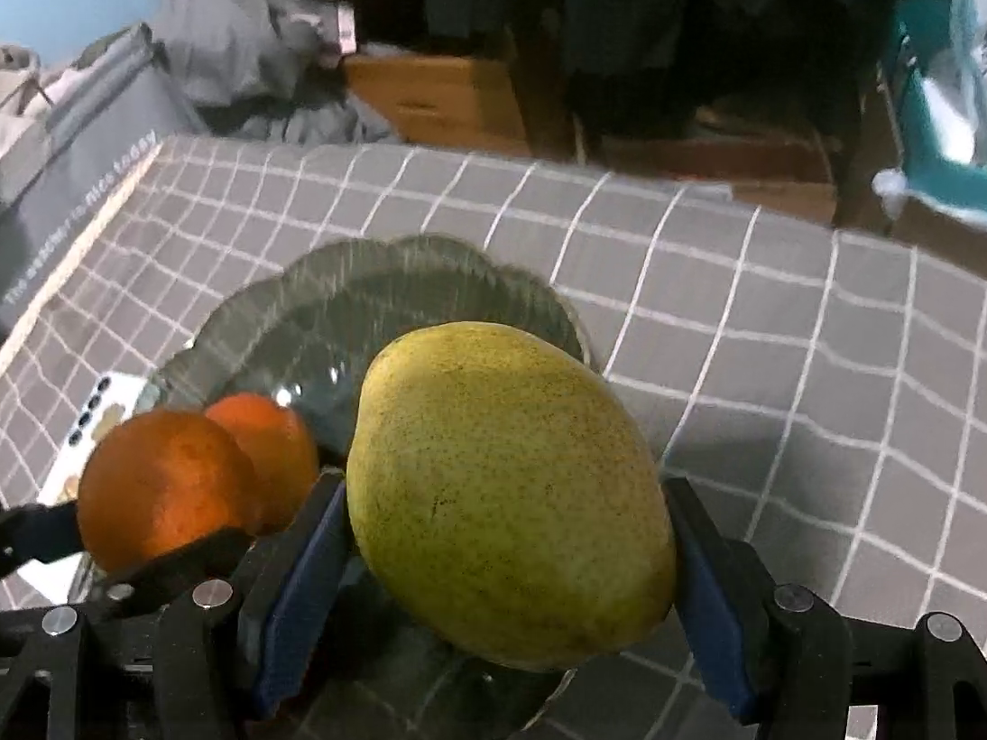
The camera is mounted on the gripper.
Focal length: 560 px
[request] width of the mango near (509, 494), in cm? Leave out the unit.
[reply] 5.3
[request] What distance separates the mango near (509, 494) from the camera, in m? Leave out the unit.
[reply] 0.080
